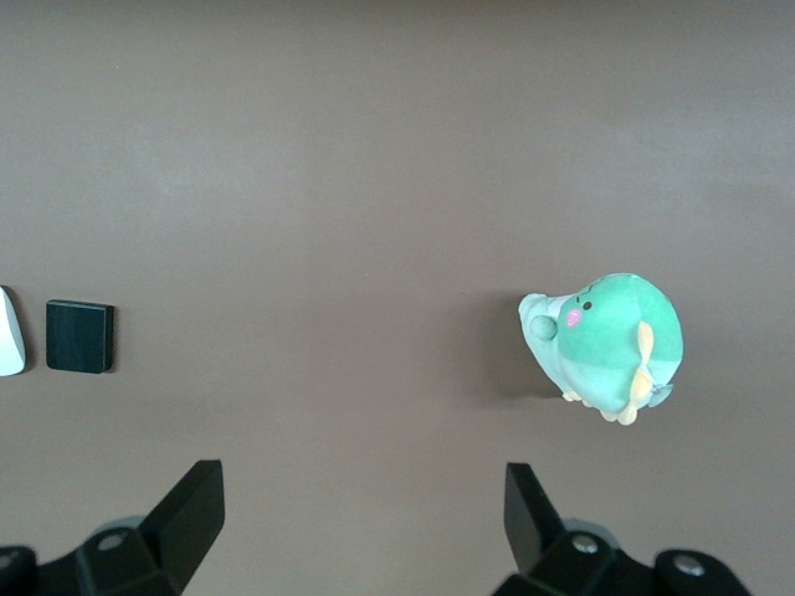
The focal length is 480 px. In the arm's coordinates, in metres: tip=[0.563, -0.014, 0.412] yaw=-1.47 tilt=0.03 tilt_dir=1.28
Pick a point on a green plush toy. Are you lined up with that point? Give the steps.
Green plush toy: at (605, 340)
Where the gripper would land: (398, 313)
Error right in the image: about 0.180 m
Error up in the image: about -0.003 m
Image right, in the arm's axes = (cos(yaw), sin(yaw)) = (cos(-1.47), sin(-1.47)) = (0.101, -0.995)
Image up, in the arm's axes = (-sin(yaw), cos(yaw)) = (0.995, 0.101)
Move = error right * image right + error up * image up = 0.180 * (0.101, -0.995) + (-0.003) * (0.995, 0.101) = (0.015, -0.179) m
Goal = tip + move = (0.563, -0.014) + (0.015, -0.179) = (0.578, -0.193) m
Distance to move = sqrt(0.015^2 + (-0.179)^2) = 0.180 m
Lined up (within 0.02 m)? 0.180 >= 0.02, so no
